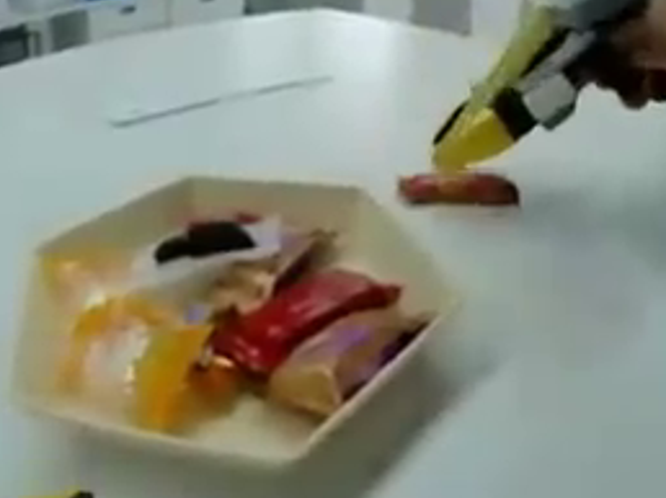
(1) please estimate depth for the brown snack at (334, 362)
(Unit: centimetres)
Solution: 20.6
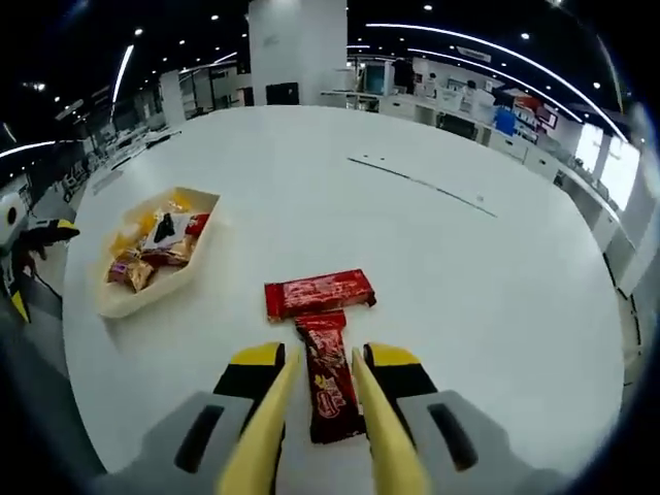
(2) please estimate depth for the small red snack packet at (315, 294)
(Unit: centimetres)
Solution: 16.7
